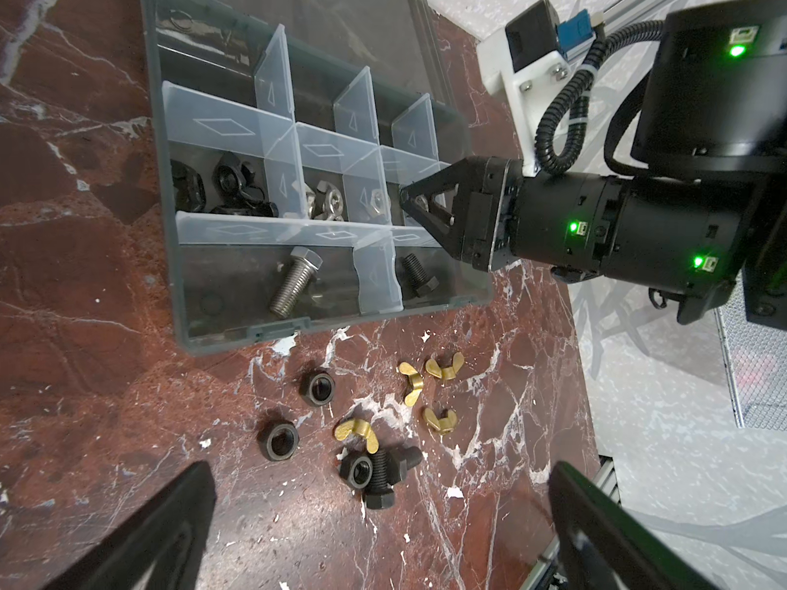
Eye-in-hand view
If I crop a thin strip at a time from the right side, which of the silver screw located at (294, 285) or the black screw located at (417, 276) stays in the picture longer?
[A] the silver screw
[B] the black screw

A

Would a block dropped immediately to the image-right of the silver screw located at (294, 285) crowd the space between the silver screw located at (294, 285) and the black screw located at (417, 276)?
[A] yes
[B] no

A

